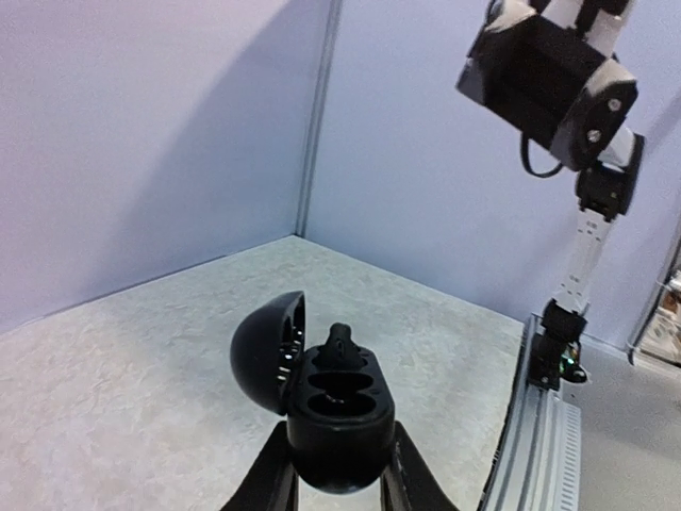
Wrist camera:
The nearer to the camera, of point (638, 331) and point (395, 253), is point (638, 331).
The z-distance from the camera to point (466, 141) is 0.826 m.
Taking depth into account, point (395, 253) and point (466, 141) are 0.366 m apart.
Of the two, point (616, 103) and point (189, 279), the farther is point (189, 279).
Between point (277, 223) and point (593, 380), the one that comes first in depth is point (593, 380).
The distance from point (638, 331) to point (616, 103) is 0.846 m.
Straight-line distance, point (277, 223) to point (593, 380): 0.913 m.
